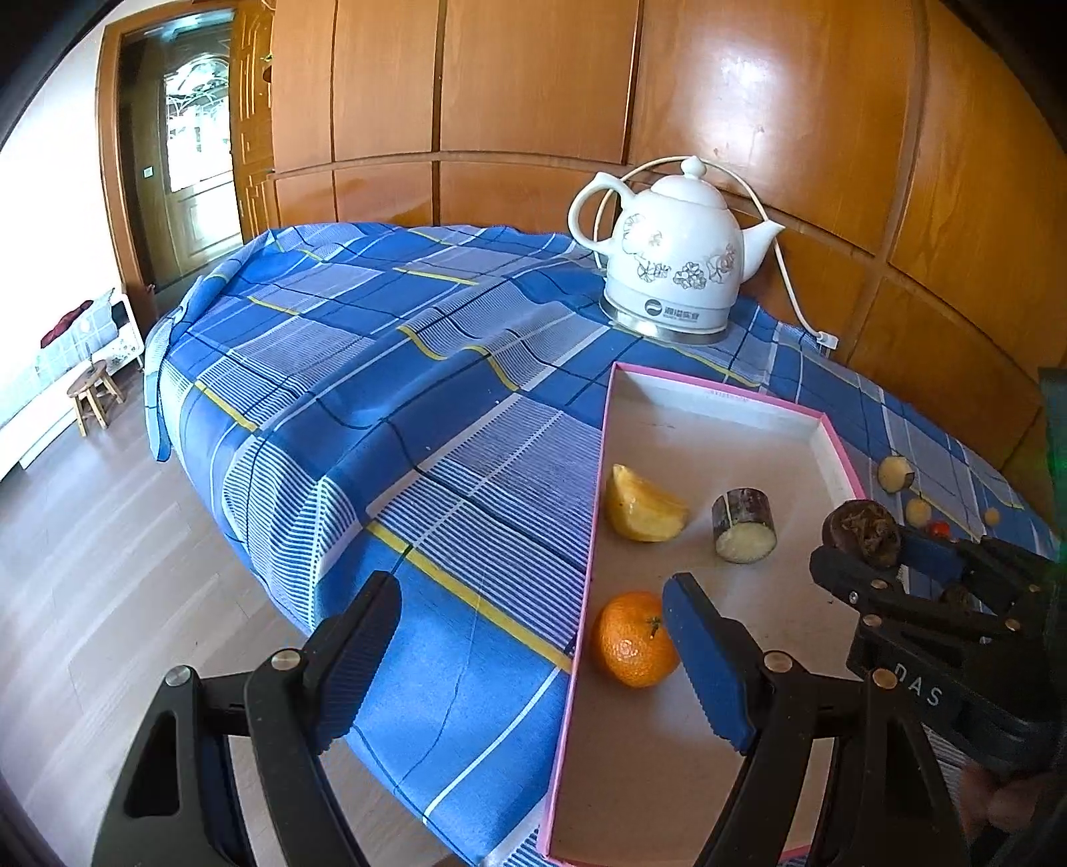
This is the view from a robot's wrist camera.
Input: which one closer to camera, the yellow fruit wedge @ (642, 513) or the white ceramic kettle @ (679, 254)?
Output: The yellow fruit wedge is closer.
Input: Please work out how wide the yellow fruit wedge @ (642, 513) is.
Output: Roughly 1.2 inches.
